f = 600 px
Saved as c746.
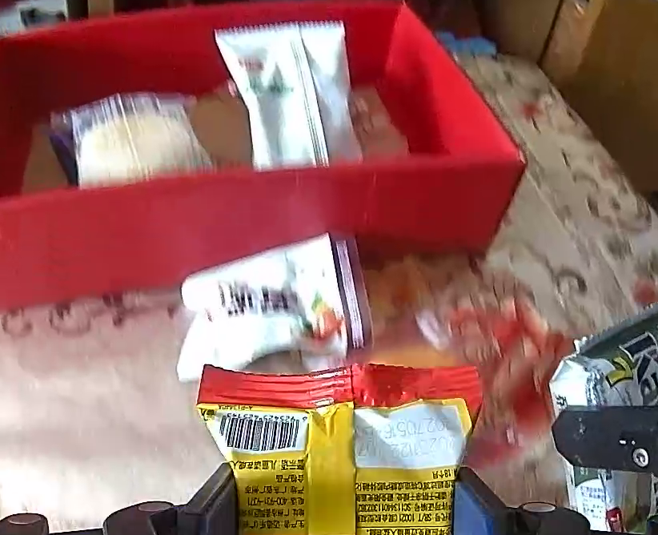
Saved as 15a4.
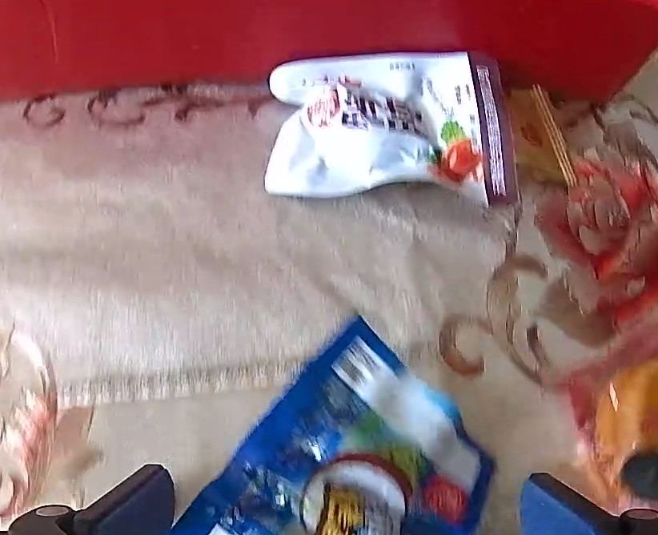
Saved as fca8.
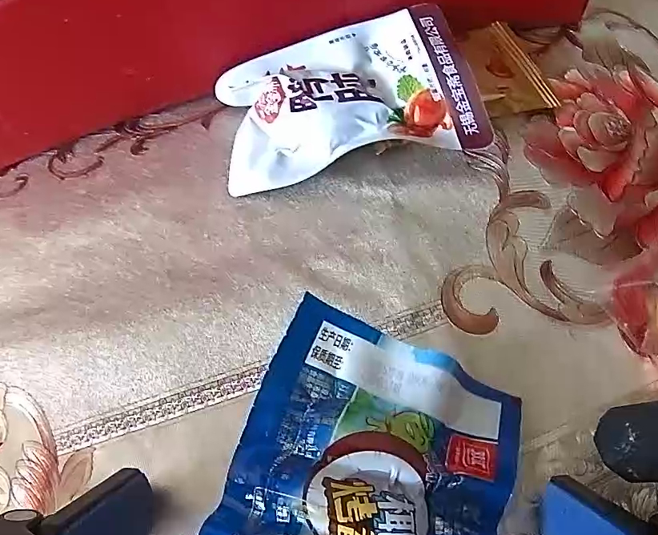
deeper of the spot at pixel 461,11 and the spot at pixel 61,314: The spot at pixel 461,11.
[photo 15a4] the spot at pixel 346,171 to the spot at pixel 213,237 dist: 5.0 centimeters.
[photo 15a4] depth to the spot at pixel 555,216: 22.5 centimeters.
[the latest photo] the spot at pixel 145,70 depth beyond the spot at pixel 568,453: 5.2 centimeters.
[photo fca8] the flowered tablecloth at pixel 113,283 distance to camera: 17.7 centimeters.
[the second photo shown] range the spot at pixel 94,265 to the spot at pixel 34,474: 6.6 centimeters.
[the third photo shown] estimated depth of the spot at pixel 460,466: 13.6 centimeters.
